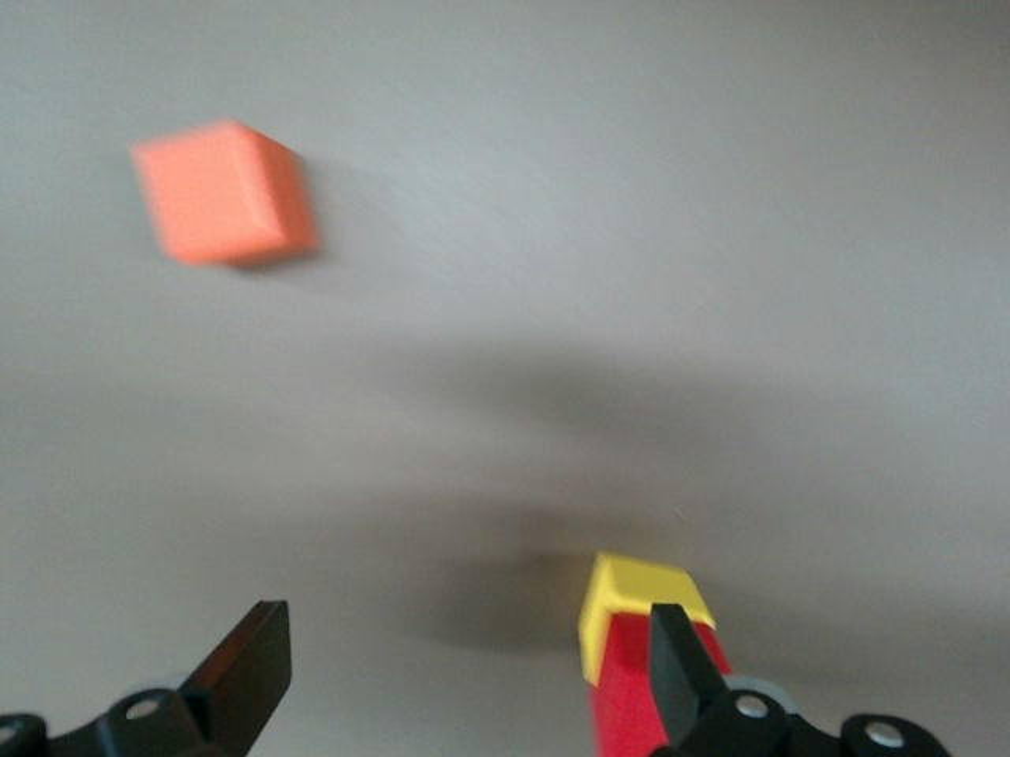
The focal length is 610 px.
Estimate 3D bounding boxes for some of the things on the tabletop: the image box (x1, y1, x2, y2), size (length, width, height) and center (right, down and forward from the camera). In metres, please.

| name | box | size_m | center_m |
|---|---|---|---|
| orange cube | [131, 120, 319, 267] | [0.059, 0.058, 0.045] | [-0.126, -0.082, 0.288] |

